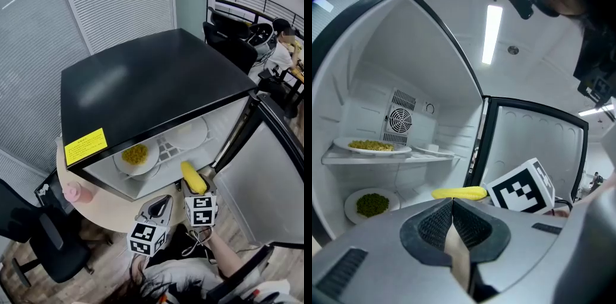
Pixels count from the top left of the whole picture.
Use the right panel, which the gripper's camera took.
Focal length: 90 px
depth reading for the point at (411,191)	11.2 inches
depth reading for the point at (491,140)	11.9 inches
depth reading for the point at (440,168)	14.9 inches
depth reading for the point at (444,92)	11.2 inches
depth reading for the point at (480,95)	11.5 inches
